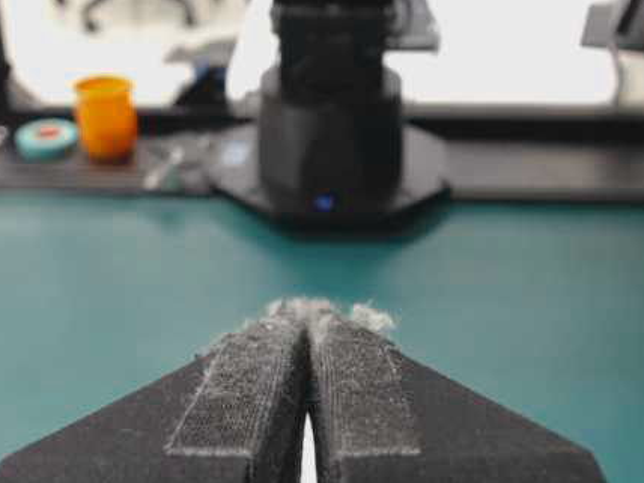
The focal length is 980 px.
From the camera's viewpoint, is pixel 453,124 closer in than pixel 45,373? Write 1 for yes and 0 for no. 0
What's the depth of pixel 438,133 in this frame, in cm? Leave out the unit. 96.5
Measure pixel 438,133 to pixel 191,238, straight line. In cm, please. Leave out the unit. 31.1
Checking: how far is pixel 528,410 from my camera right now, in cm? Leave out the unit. 58.5
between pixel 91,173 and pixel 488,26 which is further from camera pixel 488,26
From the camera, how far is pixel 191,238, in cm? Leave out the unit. 76.7
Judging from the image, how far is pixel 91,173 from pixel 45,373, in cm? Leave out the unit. 29.5
